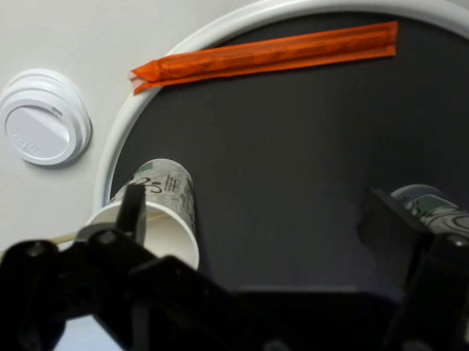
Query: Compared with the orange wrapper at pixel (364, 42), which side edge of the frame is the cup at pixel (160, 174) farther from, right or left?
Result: Right
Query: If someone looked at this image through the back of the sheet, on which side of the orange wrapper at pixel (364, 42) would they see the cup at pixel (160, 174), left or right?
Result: Right
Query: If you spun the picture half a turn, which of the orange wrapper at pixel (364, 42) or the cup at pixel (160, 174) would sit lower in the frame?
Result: The orange wrapper
